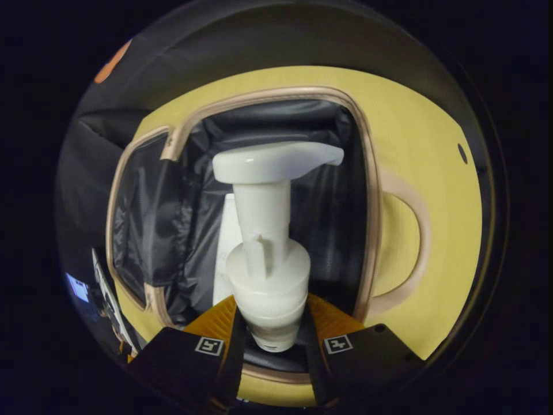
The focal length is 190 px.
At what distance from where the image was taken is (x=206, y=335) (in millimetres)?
72

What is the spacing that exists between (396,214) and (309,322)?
0.210 metres

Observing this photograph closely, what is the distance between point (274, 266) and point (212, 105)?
26.9 cm

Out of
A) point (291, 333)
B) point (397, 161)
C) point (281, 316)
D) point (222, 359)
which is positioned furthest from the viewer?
point (397, 161)

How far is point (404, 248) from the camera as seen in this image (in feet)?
0.695

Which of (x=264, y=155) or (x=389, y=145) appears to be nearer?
(x=264, y=155)

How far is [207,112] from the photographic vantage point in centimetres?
23.8

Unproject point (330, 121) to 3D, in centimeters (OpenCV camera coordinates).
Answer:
(7.1, -12.7, 21.6)

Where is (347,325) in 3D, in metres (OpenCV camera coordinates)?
(0.042, 0.076, 0.083)

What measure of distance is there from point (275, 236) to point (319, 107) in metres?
0.207

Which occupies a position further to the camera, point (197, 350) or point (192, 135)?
point (192, 135)

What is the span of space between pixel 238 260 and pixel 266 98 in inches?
9.01

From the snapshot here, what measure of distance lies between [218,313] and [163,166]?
0.767 feet

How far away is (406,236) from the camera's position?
8.47 inches

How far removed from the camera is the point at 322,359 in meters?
0.054

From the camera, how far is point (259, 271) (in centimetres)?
7.8

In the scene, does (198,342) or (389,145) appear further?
(389,145)

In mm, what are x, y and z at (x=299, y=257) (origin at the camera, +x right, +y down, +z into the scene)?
(12, 28, 91)

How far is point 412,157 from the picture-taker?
0.782ft

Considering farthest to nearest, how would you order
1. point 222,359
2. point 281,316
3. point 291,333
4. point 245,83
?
point 245,83 → point 291,333 → point 281,316 → point 222,359

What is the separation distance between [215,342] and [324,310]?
73 millimetres

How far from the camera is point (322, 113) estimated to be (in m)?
0.208

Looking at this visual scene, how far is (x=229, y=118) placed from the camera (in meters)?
0.243
